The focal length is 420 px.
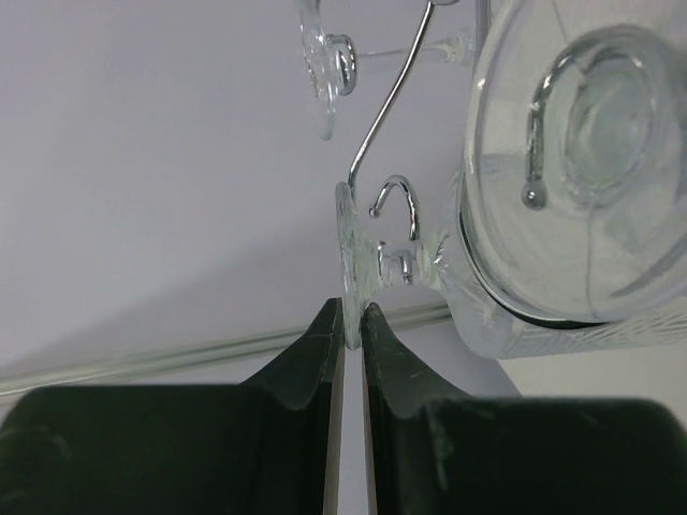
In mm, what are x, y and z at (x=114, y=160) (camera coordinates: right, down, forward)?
(-289, -121, 512)

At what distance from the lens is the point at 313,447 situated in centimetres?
5.1

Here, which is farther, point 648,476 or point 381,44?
point 381,44

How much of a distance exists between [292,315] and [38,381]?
1.399 feet

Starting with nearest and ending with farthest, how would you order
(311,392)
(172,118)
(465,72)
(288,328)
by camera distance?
(311,392) → (172,118) → (465,72) → (288,328)

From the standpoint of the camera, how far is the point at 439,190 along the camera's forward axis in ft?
2.21

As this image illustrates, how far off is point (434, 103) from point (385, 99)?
72 mm

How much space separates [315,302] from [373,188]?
0.24m

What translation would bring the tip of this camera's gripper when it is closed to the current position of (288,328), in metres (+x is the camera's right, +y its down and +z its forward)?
(-0.112, 0.110, 0.620)

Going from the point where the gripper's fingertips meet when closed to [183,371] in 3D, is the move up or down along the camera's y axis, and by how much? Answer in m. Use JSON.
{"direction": "down", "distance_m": 0.175}

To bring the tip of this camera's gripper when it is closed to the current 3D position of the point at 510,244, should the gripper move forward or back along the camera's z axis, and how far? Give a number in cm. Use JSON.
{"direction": "back", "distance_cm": 3.6}

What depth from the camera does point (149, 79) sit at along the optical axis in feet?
1.54

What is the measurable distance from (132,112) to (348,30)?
271 mm

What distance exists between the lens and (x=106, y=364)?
0.70 m

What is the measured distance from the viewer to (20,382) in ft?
2.21

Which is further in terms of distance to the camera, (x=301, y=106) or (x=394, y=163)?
(x=394, y=163)

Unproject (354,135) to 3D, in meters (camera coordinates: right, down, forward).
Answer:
(0.008, -0.169, 0.577)

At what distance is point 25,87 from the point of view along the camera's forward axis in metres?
0.44

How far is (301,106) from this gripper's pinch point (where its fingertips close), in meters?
0.44

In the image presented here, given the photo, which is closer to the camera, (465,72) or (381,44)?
(381,44)

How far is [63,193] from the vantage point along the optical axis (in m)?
0.52

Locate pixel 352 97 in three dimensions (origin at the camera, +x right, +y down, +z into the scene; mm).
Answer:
(5, -209, 543)

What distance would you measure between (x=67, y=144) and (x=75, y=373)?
0.40 m

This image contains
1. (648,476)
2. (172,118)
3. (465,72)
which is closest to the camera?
(648,476)

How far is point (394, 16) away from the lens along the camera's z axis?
498 millimetres

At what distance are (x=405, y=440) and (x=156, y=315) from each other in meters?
0.72

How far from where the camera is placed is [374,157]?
605mm
